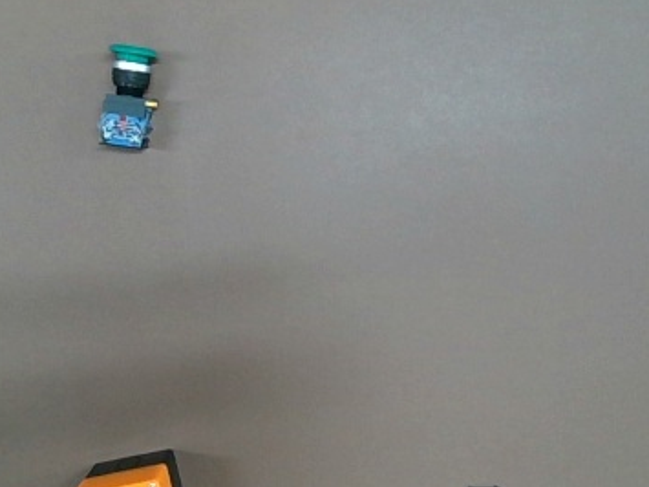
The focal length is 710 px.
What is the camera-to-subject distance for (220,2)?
1.850ft

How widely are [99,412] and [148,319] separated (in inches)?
3.67

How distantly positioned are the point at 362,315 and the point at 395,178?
0.386 ft

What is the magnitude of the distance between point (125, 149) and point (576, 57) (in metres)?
0.374

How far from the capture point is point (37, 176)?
576mm

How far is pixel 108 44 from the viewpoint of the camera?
1.855 ft

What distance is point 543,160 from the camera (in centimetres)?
58.5

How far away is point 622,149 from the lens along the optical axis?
58.5cm

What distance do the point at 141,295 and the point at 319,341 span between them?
0.504ft

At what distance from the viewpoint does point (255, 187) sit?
0.582 metres

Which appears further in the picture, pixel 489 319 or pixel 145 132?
pixel 489 319

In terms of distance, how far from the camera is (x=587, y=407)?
2.001ft

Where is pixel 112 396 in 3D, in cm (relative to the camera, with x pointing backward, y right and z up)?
(-59.9, -18.1, -13.0)

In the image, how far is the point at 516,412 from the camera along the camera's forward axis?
609 mm

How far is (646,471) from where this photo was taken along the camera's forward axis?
2.027ft

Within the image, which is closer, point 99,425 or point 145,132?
point 145,132

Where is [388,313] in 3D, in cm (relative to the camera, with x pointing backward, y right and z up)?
(-59.7, 5.3, -5.9)

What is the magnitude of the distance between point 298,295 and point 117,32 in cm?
26.0

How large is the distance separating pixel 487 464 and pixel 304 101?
1.134ft

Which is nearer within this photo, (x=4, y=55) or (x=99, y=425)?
(x=4, y=55)

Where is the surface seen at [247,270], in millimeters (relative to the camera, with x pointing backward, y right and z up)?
(-589, -64, -22)
